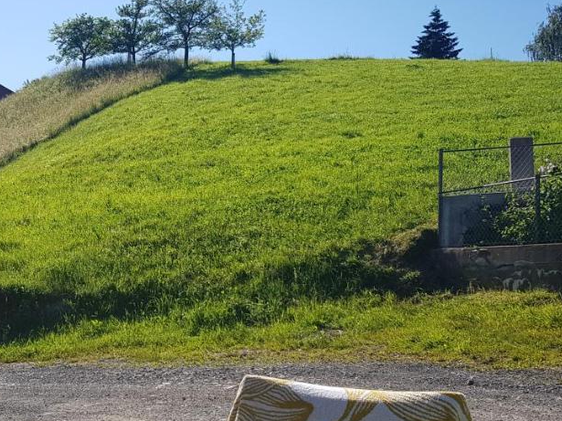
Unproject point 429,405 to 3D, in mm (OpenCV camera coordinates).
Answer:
(504, 670, 3058)

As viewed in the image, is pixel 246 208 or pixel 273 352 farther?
pixel 246 208

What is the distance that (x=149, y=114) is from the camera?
120 feet

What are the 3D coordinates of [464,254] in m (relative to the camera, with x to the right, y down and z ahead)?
(2.86, 0.69, 14.06)

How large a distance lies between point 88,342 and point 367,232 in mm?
5696

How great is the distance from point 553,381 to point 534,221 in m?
4.59

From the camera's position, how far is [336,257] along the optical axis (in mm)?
14805

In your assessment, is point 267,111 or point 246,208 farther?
point 267,111

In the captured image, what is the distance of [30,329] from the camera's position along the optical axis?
526 inches

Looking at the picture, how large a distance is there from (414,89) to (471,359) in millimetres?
26693

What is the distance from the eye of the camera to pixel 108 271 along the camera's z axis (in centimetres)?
1509

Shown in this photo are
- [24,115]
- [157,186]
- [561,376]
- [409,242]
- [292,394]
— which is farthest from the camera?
[24,115]

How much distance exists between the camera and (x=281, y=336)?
12184mm

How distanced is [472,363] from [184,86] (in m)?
35.3

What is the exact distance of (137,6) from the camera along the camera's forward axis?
204ft

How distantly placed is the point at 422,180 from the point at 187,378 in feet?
34.0

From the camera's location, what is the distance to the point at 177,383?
985cm

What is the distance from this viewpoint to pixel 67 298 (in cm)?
1420

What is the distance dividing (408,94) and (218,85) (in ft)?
37.7

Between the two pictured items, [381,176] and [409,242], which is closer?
[409,242]

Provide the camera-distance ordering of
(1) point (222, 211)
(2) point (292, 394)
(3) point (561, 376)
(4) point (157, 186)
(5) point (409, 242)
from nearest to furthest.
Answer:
1. (2) point (292, 394)
2. (3) point (561, 376)
3. (5) point (409, 242)
4. (1) point (222, 211)
5. (4) point (157, 186)

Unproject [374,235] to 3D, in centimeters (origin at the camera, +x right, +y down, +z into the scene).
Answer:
(162, 44, 1555)

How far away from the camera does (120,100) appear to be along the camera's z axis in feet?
141
